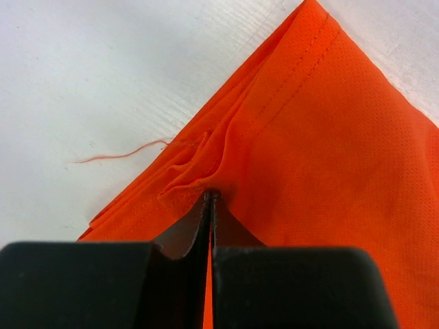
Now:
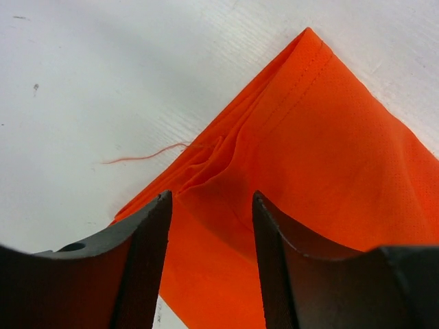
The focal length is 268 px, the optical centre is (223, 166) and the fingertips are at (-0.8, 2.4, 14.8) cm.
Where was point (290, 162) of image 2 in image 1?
[288, 163]
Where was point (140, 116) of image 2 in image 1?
[115, 108]
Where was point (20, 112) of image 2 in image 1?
out of view
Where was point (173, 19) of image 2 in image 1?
out of view
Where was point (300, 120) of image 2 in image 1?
[300, 113]
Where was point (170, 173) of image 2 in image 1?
[149, 175]
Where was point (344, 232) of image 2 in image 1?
[351, 243]
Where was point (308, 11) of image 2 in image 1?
out of view
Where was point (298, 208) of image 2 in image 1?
[296, 216]
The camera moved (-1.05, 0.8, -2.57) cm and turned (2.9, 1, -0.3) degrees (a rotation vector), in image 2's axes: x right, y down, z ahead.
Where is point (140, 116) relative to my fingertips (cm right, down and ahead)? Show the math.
Same point in image 1: (115, 108)
Lens distortion: small
Without the rotation = (115, 108) rotated by (-2.9, -1, 0.3) degrees = (111, 121)
Parallax in x = 111 − 140 = -29 px
Pixels from centre = 111 − 223 = -112 px
Depth = (focal length × move right − pixels from centre × move ahead) ÷ parallax = (268 × (-1.05) − (-112) × (-2.57)) ÷ (-29) = (-281.4 − 287.84) ÷ (-29) = -569.24 ÷ (-29) = 19.6 cm
Right of the camera = (x − centre x) × depth ÷ focal length = (140 − 223) × 19.6 ÷ 268 = -6.1 cm
Down from the camera = (y − centre y) × depth ÷ focal length = (116 − 166) × 19.6 ÷ 268 = -3.7 cm
From the fingertips = (right, down, depth) − fingertips = (-6.1, -3.7, 19.6) − (-0.8, 2.4, 14.8) = (-5.3, -6.1, 4.8) cm
Between the fingers? no
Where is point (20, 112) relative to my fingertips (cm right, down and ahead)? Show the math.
Same point in image 1: out of view, so can't triangulate
Depth ≈ 20.9 cm
Right of the camera ≈ -16.1 cm
Down from the camera ≈ -4.3 cm
From the fingertips = (right, down, depth) − fingertips = (-16.1, -4.3, 20.9) − (-0.8, 2.4, 14.8) = (-15.3, -6.7, 6.1) cm
Between the fingers? no
